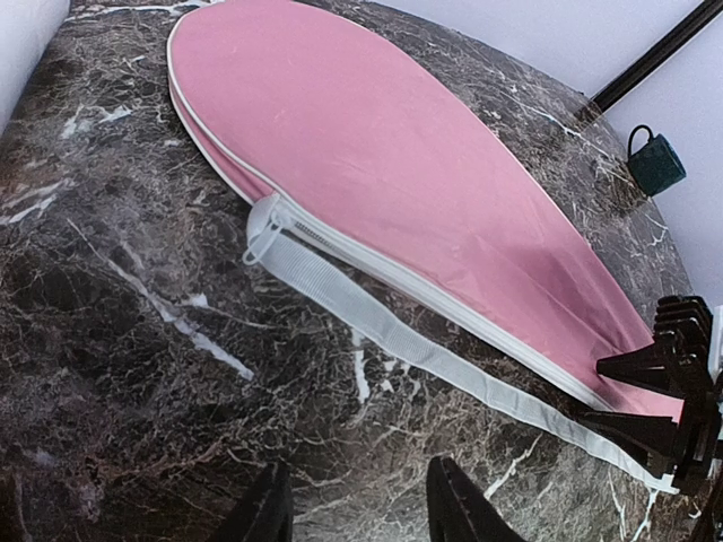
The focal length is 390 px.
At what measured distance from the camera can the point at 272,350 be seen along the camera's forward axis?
0.170 m

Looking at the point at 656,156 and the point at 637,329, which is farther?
the point at 656,156

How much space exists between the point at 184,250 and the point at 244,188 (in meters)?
0.046

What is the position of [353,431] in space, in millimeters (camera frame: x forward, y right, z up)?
(170, 1, -74)

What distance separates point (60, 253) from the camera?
14.2cm

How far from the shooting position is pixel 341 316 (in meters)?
0.193

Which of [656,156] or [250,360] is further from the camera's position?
[656,156]

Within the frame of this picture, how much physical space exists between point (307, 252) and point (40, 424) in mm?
149

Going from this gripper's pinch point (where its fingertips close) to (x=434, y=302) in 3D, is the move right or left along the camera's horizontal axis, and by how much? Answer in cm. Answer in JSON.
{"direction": "right", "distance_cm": 4.1}

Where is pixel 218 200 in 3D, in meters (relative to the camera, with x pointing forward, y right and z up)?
(0.189, -0.068, 0.037)

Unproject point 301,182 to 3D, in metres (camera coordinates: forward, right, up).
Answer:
(0.207, -0.028, 0.049)

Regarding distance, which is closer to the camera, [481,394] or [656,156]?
[481,394]

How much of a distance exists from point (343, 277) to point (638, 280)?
1.285 feet

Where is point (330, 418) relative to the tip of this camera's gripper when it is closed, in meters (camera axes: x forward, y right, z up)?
(0.076, -0.012, -0.013)

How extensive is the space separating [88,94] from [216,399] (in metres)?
0.191

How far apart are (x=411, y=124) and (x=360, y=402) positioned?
0.656ft

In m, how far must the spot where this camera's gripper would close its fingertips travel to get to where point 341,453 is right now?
0.077

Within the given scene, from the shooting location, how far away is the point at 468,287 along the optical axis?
22.6 cm

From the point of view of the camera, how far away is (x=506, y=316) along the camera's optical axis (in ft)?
0.753

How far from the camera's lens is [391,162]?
245 millimetres

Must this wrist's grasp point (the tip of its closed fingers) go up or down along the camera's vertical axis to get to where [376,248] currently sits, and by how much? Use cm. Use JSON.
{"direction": "up", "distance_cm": 6.7}

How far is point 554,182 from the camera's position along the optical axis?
1.187ft

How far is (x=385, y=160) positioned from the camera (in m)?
0.243

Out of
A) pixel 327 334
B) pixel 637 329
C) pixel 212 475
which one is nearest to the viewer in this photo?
pixel 212 475

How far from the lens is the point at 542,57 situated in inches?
21.34

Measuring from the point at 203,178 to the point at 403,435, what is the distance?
16.6cm

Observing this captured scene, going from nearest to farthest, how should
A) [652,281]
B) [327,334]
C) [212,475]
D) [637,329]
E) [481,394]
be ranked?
[212,475] → [327,334] → [481,394] → [637,329] → [652,281]
